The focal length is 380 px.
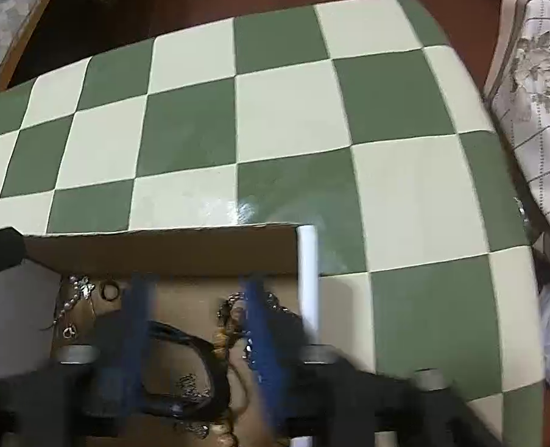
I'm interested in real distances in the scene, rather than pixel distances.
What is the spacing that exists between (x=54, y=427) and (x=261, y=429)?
0.154 m

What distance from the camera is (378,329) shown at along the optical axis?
0.632 ft

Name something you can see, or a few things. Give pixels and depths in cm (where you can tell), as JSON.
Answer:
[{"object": "wooden bead bracelet", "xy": [229, 439]}, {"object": "box", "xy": [175, 237], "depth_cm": 16.0}, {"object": "black ring-shaped band", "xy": [199, 373]}]

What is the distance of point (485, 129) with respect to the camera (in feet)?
0.728

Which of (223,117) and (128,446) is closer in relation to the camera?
(128,446)

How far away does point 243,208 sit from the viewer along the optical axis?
231 millimetres

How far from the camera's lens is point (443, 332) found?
18.5cm

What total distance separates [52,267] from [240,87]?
0.187 meters

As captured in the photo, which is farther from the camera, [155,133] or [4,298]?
[155,133]

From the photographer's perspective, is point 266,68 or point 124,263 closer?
point 124,263

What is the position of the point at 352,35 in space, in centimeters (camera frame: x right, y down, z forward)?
(6.8, -14.7, 27.0)

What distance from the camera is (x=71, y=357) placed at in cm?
7.0

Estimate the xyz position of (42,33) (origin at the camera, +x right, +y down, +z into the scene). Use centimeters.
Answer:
(-90.3, -76.3, 114.9)

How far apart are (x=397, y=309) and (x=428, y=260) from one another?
0.032m

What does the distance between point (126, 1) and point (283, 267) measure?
1.329 m

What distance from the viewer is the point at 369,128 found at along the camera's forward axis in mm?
237

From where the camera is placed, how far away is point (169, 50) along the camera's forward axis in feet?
0.980

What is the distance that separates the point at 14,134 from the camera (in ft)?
0.989
